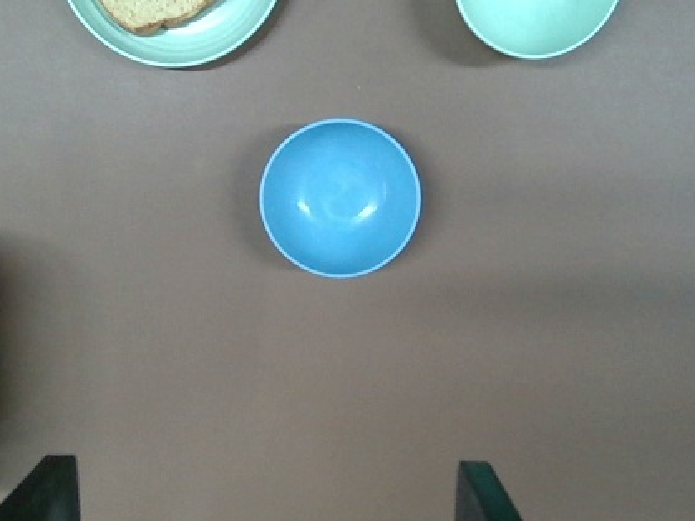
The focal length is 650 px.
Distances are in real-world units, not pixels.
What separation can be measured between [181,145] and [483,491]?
0.507 meters

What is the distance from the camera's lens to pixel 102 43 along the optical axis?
56.0 cm

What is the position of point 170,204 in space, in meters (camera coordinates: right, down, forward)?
(-0.167, -0.052, 0.595)

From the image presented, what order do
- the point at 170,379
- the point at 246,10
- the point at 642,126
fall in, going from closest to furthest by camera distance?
the point at 246,10 → the point at 642,126 → the point at 170,379

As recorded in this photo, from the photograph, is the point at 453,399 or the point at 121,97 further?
the point at 453,399

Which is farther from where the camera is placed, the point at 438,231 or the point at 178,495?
the point at 178,495

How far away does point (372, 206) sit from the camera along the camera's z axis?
0.586 m

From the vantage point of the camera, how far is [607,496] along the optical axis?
26.41 inches

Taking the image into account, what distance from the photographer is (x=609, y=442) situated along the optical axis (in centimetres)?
65.7

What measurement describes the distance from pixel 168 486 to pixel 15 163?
1.170 feet

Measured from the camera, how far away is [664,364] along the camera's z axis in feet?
2.102

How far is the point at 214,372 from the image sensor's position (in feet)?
2.072

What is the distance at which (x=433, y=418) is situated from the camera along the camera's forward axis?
64.8 cm

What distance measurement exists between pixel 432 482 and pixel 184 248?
343 millimetres

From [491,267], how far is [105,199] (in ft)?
1.213

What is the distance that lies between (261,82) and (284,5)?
6.9 cm

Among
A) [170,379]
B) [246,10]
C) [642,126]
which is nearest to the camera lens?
[246,10]

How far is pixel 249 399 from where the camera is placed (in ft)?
2.094

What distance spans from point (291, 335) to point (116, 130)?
25.3 centimetres

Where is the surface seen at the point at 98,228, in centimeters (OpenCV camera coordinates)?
(-23.7, -3.1, 59.6)

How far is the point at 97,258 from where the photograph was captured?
0.602m

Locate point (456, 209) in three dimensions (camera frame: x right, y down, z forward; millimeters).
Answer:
(101, -47, 604)

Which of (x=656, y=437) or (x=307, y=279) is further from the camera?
(x=656, y=437)
